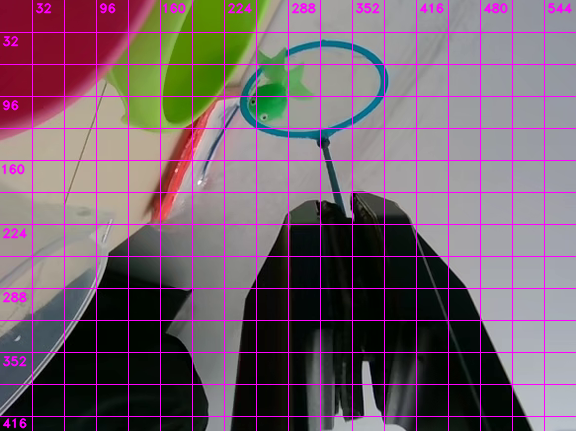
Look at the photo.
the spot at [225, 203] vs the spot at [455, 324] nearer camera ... spot at [455, 324]
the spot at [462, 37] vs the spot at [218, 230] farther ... spot at [218, 230]
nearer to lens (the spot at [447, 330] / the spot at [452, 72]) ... spot at [447, 330]
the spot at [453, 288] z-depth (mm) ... 64
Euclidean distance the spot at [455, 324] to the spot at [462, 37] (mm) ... 649
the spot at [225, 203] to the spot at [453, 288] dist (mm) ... 728
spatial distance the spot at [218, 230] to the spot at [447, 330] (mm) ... 767
